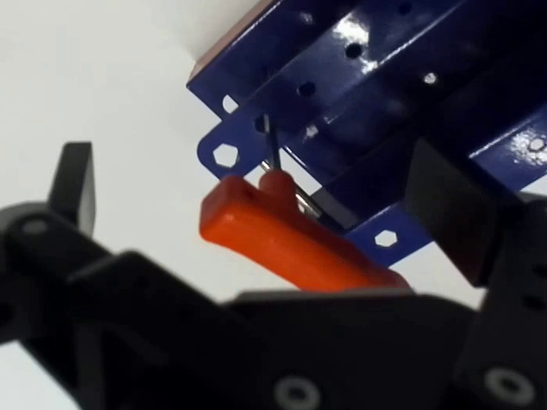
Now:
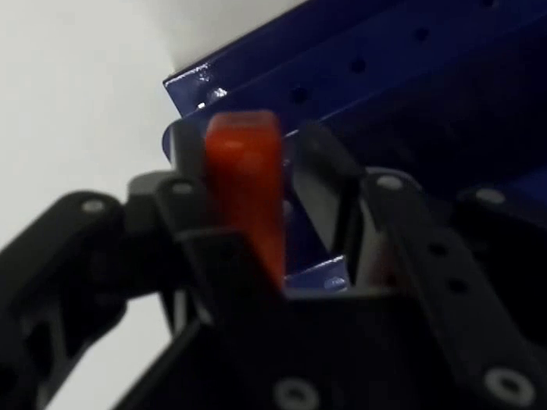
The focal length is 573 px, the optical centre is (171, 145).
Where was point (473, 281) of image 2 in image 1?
on the gripper
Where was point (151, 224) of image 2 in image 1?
on the gripper
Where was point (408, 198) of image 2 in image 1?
on the gripper
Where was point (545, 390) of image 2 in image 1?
on the gripper
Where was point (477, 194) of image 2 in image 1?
on the gripper
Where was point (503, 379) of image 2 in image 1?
on the gripper
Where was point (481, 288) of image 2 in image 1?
on the gripper
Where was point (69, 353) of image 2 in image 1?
on the gripper
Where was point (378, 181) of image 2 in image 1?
on the gripper
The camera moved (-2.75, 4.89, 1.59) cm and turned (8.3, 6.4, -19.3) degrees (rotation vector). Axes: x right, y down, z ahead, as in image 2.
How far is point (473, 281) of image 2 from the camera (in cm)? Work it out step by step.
In image 1: it moves with the camera, so can't triangulate
Depth by eye ≈ 8.7 cm
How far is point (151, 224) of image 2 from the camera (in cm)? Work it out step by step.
In image 1: it moves with the camera, so can't triangulate
Depth by eye ≈ 11.8 cm
